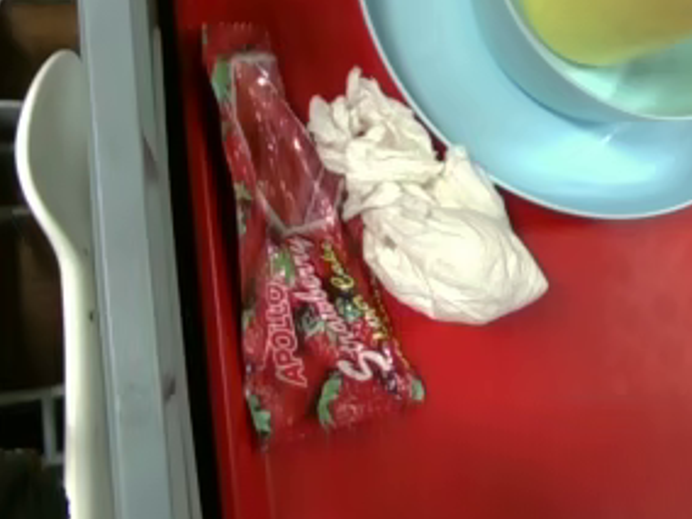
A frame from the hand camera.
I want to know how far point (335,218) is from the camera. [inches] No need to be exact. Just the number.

10

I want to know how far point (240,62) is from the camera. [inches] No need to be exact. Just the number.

10

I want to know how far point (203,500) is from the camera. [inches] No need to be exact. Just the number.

10

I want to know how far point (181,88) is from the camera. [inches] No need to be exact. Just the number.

10

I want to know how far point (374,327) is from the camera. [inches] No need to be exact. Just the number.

10

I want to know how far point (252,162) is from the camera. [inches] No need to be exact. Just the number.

10

